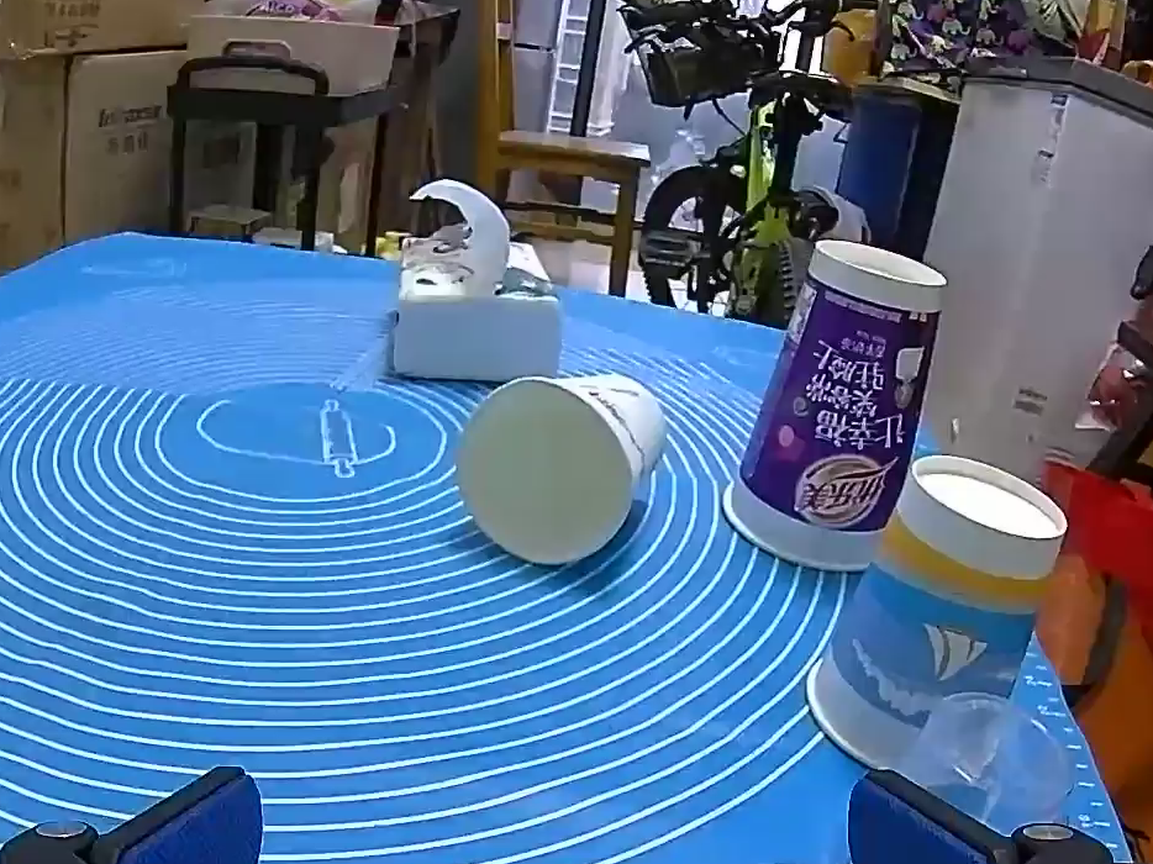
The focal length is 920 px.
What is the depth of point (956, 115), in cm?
165.2
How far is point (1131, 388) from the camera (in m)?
1.113
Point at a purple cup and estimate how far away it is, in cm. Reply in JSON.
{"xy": [842, 405], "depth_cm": 33.6}
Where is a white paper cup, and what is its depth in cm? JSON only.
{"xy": [561, 465], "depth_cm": 31.9}
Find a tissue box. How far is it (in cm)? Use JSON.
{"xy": [475, 315], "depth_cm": 46.3}
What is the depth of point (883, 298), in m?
0.317
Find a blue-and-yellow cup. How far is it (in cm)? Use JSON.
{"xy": [943, 606], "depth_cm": 24.1}
